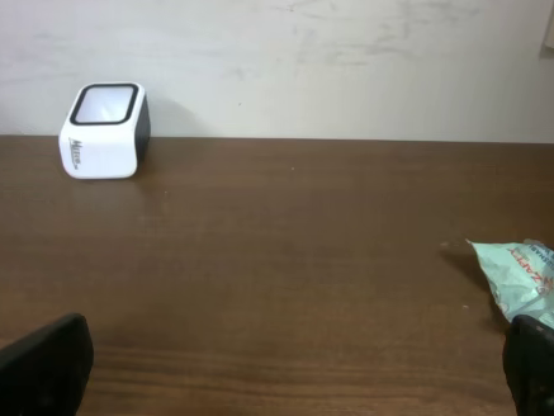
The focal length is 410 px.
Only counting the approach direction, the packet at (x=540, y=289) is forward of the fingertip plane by 0.169 metres.
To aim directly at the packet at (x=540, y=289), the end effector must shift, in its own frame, down.
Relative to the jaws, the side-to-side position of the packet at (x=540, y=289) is 0.179 metres to the right.
